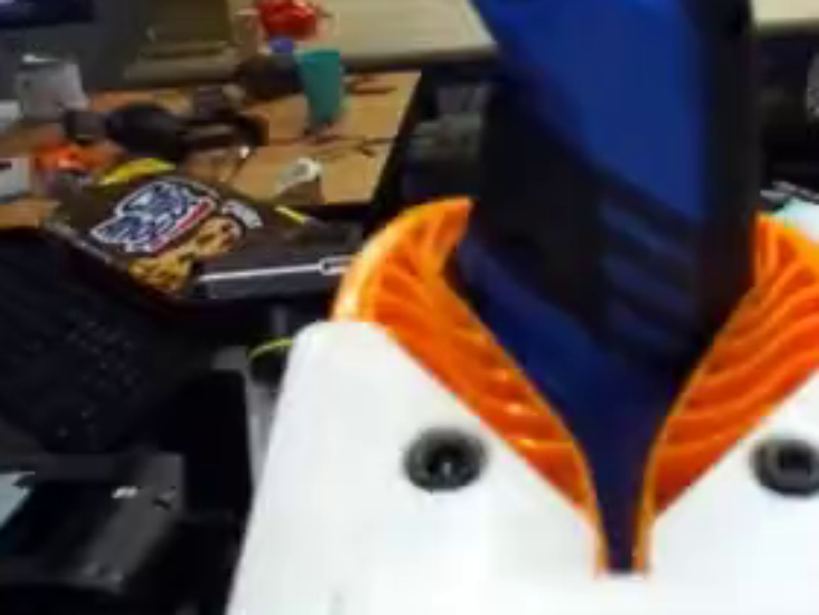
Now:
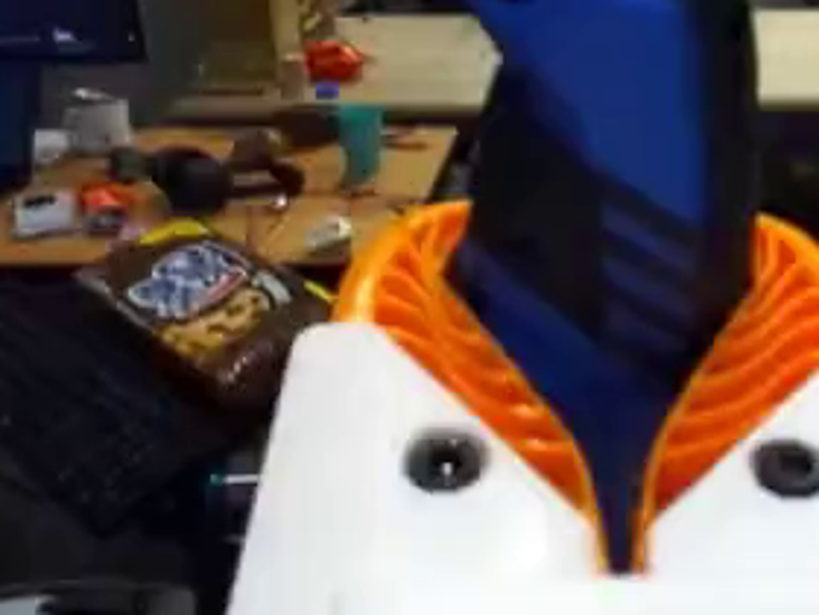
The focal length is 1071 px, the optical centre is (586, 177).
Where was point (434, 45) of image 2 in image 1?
out of view
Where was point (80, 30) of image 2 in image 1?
out of view
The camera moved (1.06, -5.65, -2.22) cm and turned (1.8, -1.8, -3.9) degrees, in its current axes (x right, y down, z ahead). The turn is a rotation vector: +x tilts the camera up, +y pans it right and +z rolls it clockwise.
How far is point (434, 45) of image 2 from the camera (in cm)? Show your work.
Same point in image 1: out of view, so can't triangulate
Depth ≈ 255.8 cm
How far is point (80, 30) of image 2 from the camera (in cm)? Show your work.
Same point in image 1: out of view, so can't triangulate
Depth ≈ 174.2 cm
